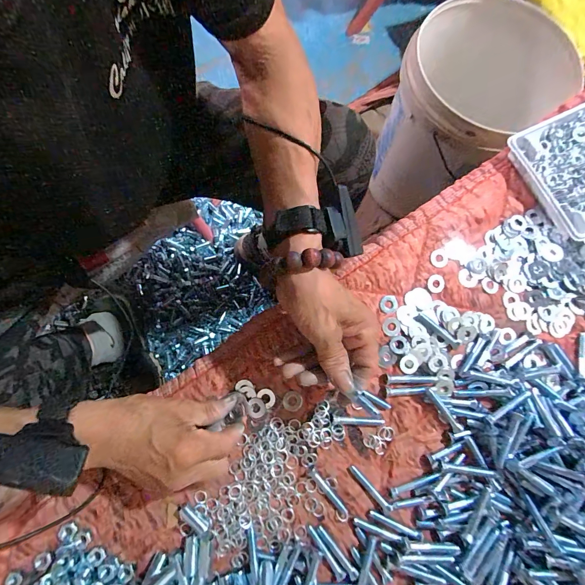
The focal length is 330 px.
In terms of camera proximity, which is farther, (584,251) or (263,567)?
(584,251)

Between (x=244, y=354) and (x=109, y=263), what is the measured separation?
33.6cm

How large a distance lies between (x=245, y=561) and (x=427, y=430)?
0.233m

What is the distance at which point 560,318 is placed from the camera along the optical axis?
1.290 ft

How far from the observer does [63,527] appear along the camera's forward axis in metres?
0.334

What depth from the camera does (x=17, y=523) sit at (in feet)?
1.091

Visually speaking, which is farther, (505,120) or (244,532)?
(505,120)

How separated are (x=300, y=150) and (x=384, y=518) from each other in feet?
1.245

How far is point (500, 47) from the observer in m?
0.729

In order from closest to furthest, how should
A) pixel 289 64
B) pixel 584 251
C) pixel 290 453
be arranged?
pixel 289 64, pixel 290 453, pixel 584 251

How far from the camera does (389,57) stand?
1011 mm

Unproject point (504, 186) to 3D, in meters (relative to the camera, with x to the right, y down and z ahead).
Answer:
(0.266, -0.133, 0.423)

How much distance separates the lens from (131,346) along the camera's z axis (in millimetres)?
678

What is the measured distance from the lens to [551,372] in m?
0.378

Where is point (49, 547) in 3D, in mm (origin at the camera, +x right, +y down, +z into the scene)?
(-248, 260, 330)

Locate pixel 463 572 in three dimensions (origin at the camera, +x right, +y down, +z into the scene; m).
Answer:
(0.167, 0.275, 0.323)

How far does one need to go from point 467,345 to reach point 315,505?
0.243 m

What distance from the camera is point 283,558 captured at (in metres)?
0.331

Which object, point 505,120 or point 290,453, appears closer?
point 290,453

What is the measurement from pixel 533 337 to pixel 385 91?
82.6cm

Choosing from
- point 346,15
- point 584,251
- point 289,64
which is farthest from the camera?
point 346,15

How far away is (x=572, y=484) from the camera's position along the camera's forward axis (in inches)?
12.76

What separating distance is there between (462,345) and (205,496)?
328mm
